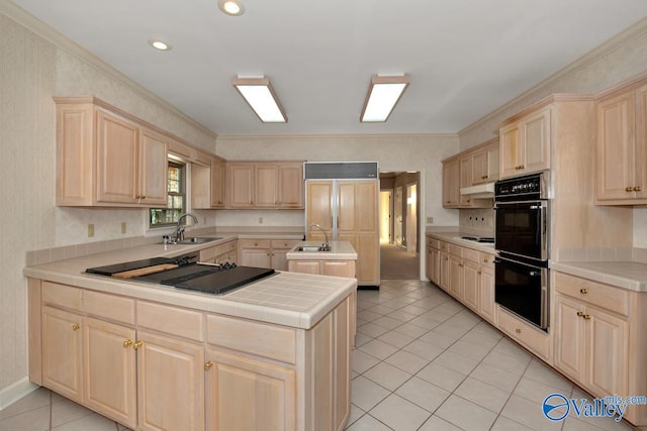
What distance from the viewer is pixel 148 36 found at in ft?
7.47

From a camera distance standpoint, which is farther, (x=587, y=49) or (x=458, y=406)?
(x=587, y=49)

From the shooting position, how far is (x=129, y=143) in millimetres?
2492

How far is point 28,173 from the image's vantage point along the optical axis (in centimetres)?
201

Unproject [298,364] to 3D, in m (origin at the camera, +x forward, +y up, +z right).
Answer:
(1.11, -0.61, -0.10)

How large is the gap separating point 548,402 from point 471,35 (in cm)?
285

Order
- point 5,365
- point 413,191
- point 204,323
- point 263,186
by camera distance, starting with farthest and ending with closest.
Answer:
point 413,191 → point 263,186 → point 5,365 → point 204,323

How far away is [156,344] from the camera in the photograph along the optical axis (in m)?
1.44

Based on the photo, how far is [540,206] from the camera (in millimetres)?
2299

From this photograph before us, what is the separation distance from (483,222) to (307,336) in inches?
160

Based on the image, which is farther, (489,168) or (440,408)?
(489,168)

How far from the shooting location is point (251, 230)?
17.1ft

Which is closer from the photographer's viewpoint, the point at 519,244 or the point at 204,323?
the point at 204,323

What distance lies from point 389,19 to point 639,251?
106 inches

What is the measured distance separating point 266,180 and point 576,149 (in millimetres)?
4084

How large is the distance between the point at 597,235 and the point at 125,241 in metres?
4.44

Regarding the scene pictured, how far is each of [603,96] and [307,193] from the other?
3.54 meters

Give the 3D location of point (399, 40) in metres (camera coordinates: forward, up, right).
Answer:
(2.31, 1.48, 0.64)

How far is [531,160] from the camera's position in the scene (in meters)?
2.46

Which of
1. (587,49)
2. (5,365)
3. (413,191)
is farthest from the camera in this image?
(413,191)

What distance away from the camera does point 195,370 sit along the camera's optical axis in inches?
52.0

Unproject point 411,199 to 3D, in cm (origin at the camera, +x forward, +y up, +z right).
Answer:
(872, 52, 282)

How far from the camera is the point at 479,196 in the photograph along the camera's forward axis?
3.65 meters
